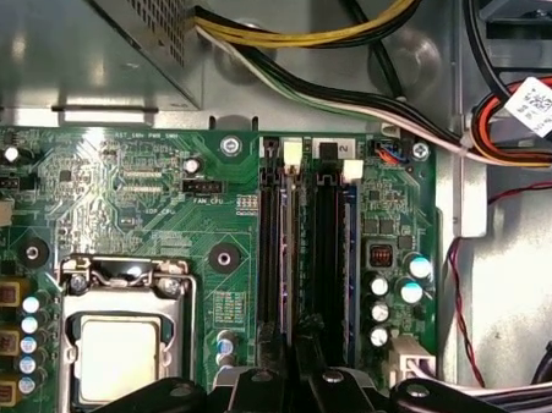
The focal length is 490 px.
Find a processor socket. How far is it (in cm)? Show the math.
Location: (119, 336)
Edge pixels: (60, 339), (195, 339)
Apparent size = 195 - 60 = 135 px
Real size ~ 5.0 cm
Distance from the camera = focal length * real size / apparent size = 490 * 5.0 / 135 = 18.1 cm
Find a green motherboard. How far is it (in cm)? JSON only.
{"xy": [114, 185], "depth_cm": 18.9}
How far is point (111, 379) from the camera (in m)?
0.179
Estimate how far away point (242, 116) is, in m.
0.198
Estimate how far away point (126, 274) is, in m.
0.184
